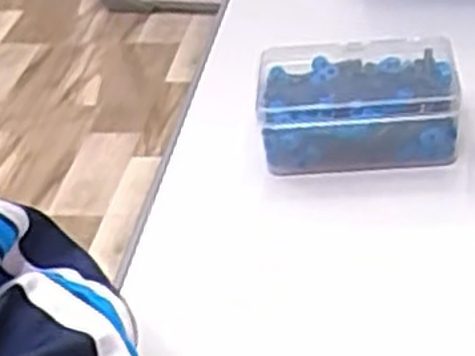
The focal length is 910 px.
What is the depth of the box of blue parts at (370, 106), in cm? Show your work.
Endpoints: (255, 112), (460, 99)
True size ≈ 9.9 cm
Apparent size = √((460 − 255)² + (112 − 99)²) = 205 px
Depth = focal length × true size / apparent size = 910 × 9.9 / 205 = 43.9 cm
